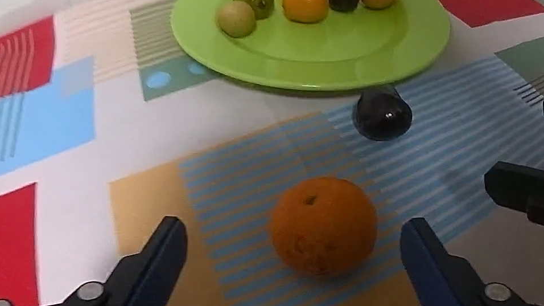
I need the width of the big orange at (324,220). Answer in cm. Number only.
4.1

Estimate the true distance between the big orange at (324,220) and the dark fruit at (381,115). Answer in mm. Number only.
76

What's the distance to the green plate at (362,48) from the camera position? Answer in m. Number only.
0.243

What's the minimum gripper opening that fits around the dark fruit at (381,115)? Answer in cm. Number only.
2.9

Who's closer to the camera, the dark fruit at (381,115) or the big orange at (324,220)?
big orange

